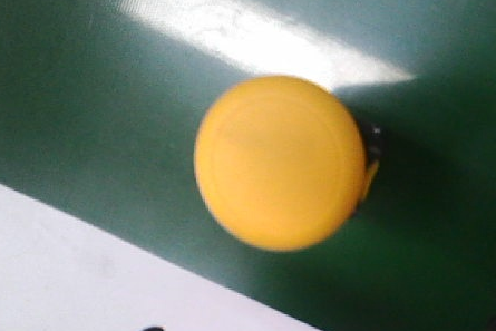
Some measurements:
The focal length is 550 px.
> Looking at the yellow button located at [280, 156], how wide is it in cm?
The width of the yellow button located at [280, 156] is 3.3 cm.
